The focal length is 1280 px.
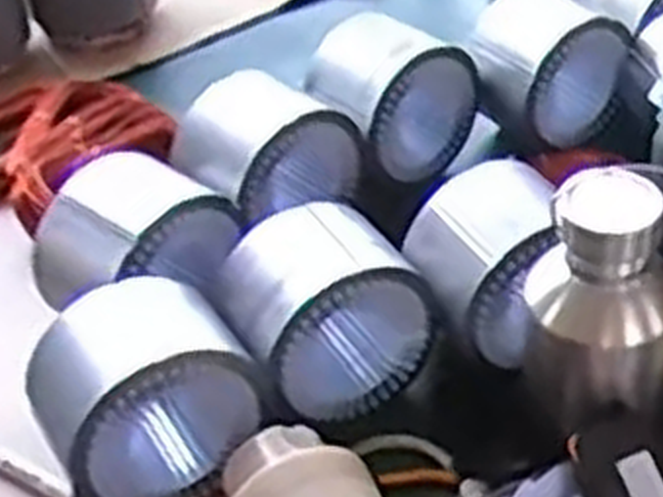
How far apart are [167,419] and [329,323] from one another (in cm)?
19.0

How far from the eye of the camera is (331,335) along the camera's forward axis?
1020 millimetres

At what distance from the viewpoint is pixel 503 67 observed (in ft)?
4.335

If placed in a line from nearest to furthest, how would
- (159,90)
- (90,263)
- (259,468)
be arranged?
(259,468) < (90,263) < (159,90)

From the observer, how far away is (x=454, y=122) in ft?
4.366

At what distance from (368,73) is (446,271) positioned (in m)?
0.288

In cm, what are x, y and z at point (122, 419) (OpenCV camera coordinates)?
(-14.8, 12.3, 94.8)

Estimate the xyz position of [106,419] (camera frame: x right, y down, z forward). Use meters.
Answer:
(-0.158, 0.121, 0.940)

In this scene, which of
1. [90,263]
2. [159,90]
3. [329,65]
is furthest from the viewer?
[159,90]

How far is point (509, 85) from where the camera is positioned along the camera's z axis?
1.336m

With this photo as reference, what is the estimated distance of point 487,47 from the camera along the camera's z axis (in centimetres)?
128.9

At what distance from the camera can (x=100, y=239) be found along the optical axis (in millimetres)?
1133

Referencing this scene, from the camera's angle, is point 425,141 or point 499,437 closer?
point 499,437

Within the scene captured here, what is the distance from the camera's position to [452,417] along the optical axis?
1.098 m

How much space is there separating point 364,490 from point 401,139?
46.7 centimetres

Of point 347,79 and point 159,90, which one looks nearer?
point 347,79

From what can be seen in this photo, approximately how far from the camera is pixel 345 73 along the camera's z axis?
1.287m

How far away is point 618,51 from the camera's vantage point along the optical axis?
52.36 inches

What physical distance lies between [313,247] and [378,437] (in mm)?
170

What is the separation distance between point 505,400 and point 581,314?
0.147 m

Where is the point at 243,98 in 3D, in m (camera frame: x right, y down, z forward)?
(-0.079, -0.137, 1.192)

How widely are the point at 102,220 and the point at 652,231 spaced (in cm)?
47.5

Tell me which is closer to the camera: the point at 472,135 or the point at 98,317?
the point at 98,317
